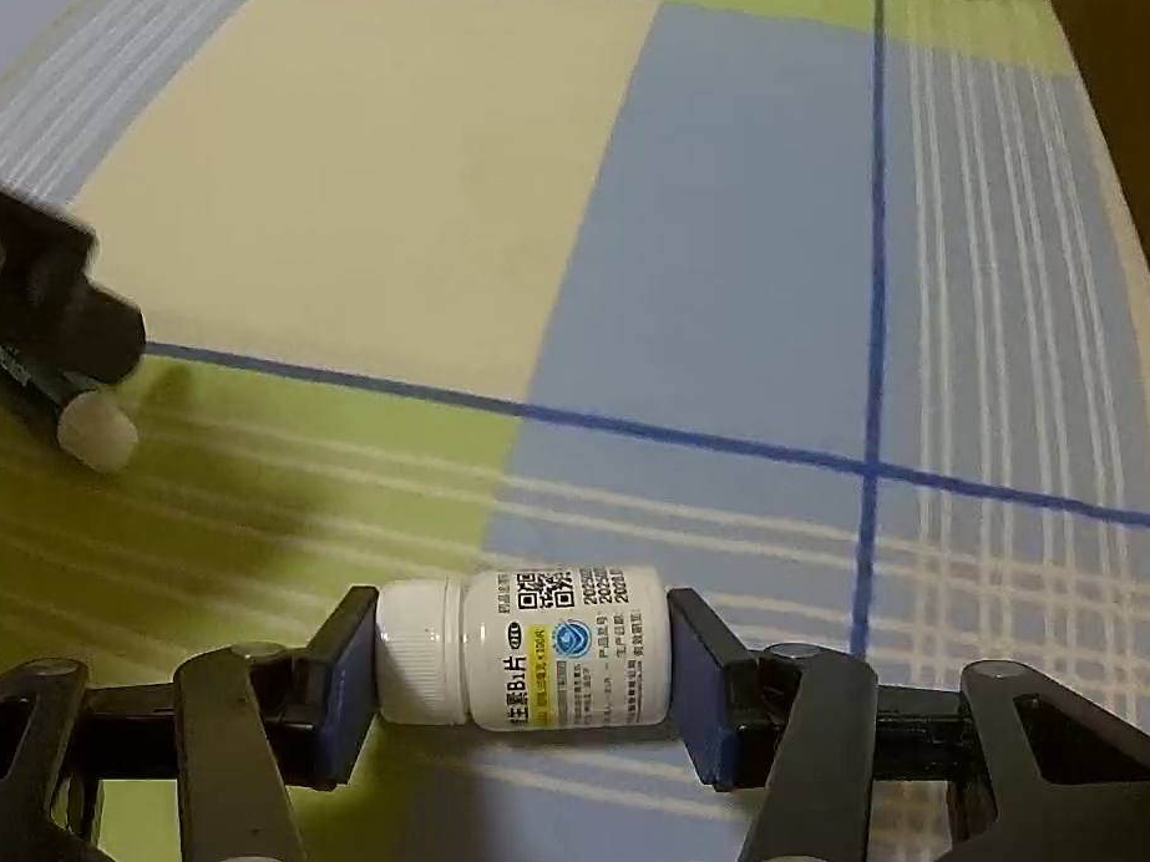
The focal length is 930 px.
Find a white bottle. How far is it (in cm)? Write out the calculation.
Location: (548, 648)
Opposite edges: (519, 570), (525, 729)
Span in the image = √((525 − 519)² + (729 − 570)²) = 159 px
Physical span ≈ 2.2 cm
Depth = focal length × physical span ÷ span in the image = 930 × 2.2 ÷ 159 = 12.9 cm
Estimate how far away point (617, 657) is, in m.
0.12
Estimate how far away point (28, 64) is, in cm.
28.0
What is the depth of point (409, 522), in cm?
17.4
